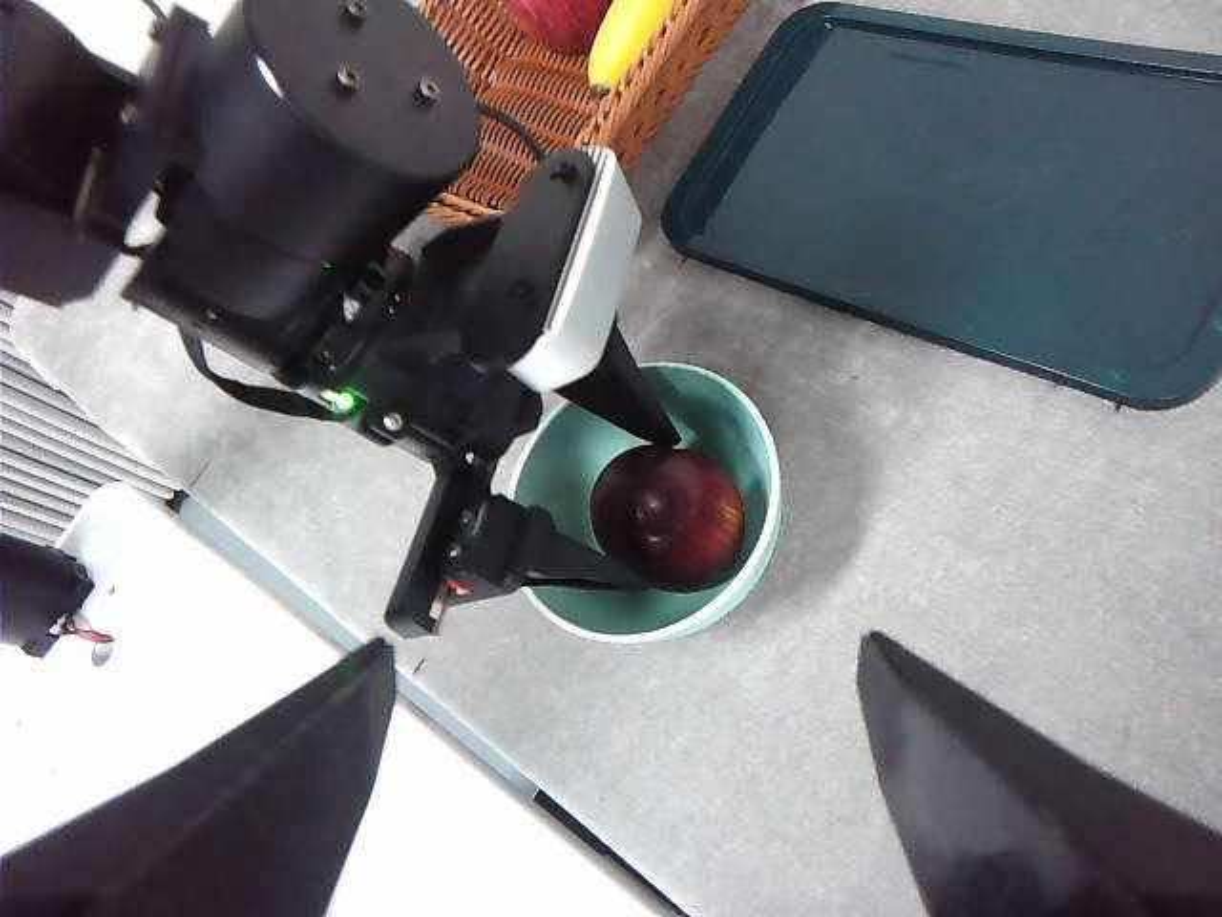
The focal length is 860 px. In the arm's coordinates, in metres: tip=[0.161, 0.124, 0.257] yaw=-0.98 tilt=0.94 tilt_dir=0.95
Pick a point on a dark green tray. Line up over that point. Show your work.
Dark green tray: pixel (955, 191)
Where the gripper would land: (906, 816)
Error right in the image ≈ 0.063 m
Error up in the image ≈ 0.264 m
Image right, in the arm's axes = (cos(yaw), sin(yaw)) = (cos(-0.98), sin(-0.98)) = (0.557, -0.830)
Image up, in the arm's axes = (-sin(yaw), cos(yaw)) = (0.830, 0.557)
Move = error right × image right + error up × image up = 0.063 × (0.557, -0.830) + 0.264 × (0.830, 0.557) = (0.254, 0.095) m
Target = tip + move = (0.161, 0.124) + (0.254, 0.095) = (0.415, 0.219) m
Distance to move = √(0.254² + 0.095²) = 0.271 m
Lined up before the move (within 0.02 m)? 0.271 ≥ 0.02, so no
